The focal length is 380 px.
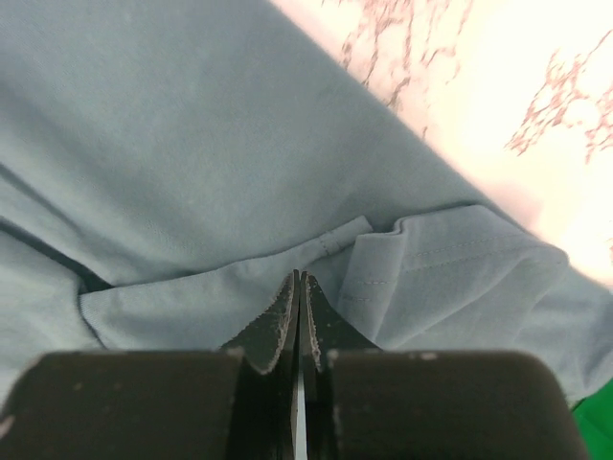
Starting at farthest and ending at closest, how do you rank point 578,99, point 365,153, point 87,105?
point 578,99 > point 365,153 > point 87,105

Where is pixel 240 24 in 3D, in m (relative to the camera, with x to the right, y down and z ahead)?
(-0.023, -0.073, 0.132)

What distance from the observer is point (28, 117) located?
0.132 meters

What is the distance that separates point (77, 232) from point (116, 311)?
3.6 cm

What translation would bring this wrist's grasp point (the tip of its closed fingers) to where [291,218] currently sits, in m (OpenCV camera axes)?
(-0.004, -0.026, 0.016)

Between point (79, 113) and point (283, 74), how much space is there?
0.250 feet

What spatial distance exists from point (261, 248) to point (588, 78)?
0.577 feet

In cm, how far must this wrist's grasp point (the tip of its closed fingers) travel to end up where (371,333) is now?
4.3

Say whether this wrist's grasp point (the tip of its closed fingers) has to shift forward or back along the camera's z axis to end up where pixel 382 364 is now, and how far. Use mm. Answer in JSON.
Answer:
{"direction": "back", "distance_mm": 116}

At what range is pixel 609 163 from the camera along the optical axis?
19.9cm

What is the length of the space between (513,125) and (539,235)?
0.218ft

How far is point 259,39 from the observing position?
0.445 feet

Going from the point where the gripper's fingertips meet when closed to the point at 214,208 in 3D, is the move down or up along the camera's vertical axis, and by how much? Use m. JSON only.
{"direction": "up", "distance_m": 0.030}

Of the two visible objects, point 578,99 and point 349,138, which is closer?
point 349,138

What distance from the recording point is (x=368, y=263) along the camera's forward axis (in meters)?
0.166

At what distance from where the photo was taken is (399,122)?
0.520 ft

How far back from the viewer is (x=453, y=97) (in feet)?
0.537

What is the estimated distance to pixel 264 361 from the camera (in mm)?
69

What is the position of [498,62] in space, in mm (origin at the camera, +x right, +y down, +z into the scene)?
(85, -74, 163)

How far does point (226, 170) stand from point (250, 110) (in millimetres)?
25

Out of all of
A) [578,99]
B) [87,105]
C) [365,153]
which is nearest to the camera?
[87,105]

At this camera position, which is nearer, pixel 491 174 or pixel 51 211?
pixel 51 211

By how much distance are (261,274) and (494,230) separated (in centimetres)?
11.0

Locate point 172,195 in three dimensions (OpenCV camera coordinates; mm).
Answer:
(-53, -14, 151)

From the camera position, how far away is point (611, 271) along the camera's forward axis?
0.229 m

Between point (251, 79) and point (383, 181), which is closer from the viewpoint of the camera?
point (251, 79)

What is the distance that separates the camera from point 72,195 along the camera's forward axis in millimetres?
143
